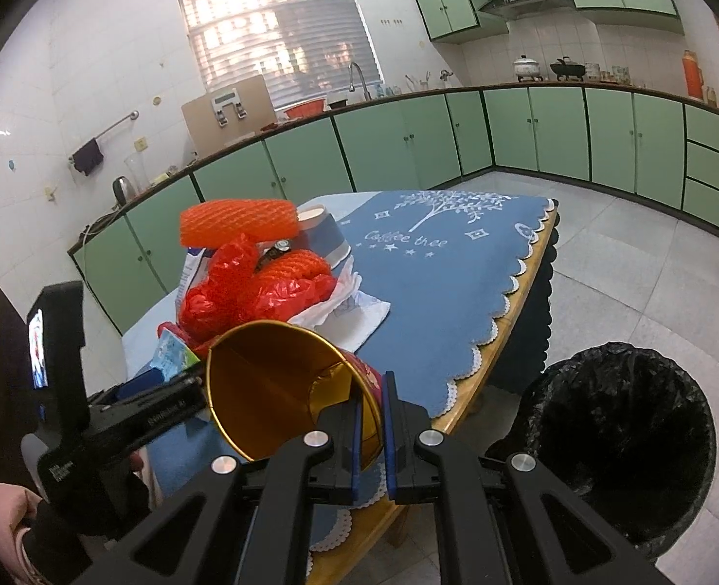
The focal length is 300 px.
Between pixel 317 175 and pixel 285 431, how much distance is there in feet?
5.783

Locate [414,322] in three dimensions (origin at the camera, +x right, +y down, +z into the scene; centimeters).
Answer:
(4.7, 2.5, 25.1)

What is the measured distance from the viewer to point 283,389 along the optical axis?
141mm

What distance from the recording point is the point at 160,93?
1404mm

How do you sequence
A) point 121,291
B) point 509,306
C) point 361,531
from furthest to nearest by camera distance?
point 121,291 → point 509,306 → point 361,531

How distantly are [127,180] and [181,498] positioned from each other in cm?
216.3

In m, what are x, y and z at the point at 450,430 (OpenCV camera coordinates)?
(0.058, 0.089, 0.172)

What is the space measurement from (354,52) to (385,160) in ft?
3.832

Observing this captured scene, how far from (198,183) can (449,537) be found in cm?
175.1

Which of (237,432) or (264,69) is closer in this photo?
(237,432)

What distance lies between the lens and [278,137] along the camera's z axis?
4.925 ft

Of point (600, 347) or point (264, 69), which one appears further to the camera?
point (264, 69)

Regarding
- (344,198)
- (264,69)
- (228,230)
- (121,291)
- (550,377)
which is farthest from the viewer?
(264,69)

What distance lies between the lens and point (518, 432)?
331mm

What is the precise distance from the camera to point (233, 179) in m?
1.483

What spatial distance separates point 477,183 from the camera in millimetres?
2118

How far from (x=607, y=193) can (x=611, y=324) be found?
140.0cm

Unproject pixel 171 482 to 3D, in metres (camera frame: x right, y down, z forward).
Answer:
(-0.152, 0.148, 0.167)

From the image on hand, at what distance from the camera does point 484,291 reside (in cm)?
25.9

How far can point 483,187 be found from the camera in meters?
2.019

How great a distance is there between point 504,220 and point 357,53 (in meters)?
2.501

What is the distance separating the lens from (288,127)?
59.24 inches
